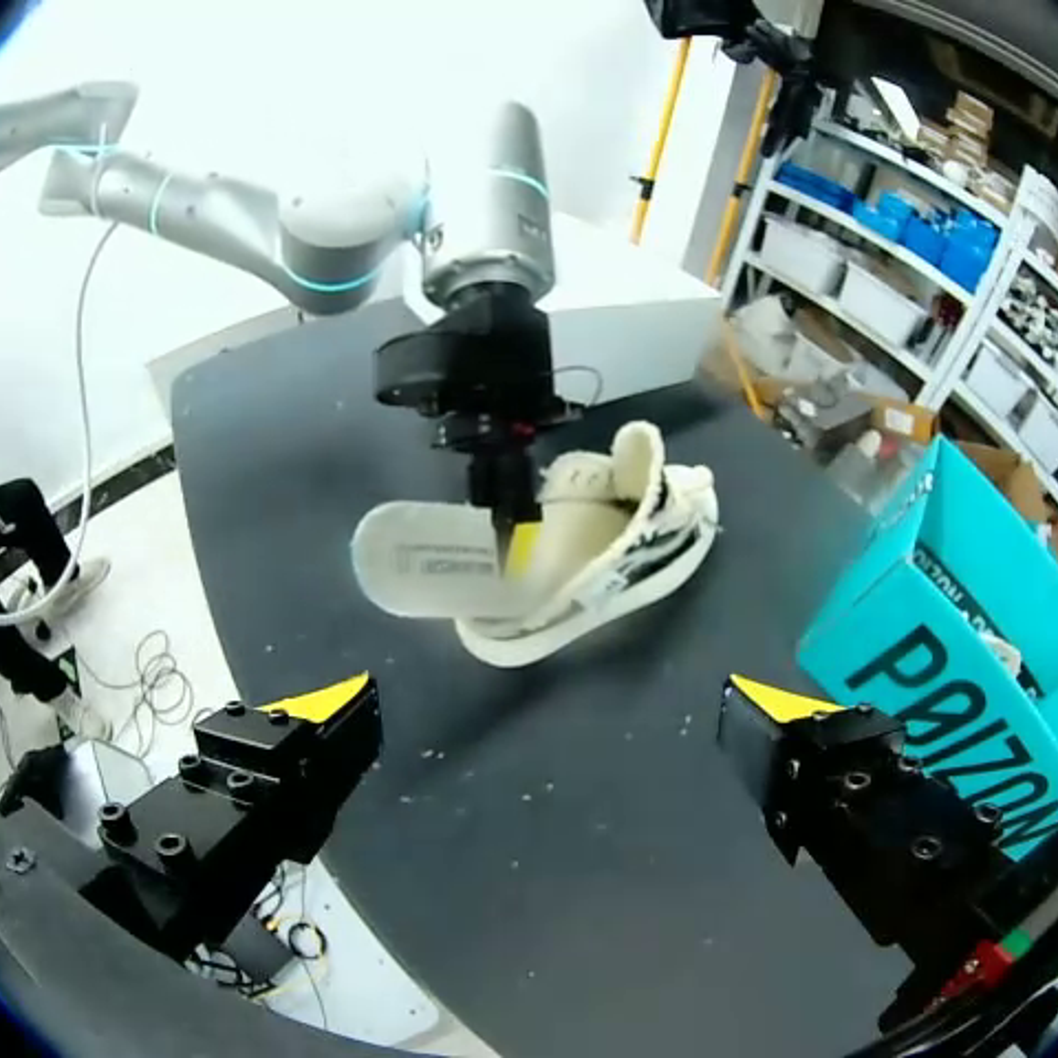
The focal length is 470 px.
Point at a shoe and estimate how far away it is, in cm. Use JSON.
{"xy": [638, 560], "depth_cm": 33.2}
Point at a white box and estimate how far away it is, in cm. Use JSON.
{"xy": [889, 314], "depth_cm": 148.3}
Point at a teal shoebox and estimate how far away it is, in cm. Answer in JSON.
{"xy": [953, 567], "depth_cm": 42.3}
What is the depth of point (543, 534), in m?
0.323
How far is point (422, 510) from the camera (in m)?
0.255
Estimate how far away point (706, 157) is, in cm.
155.6
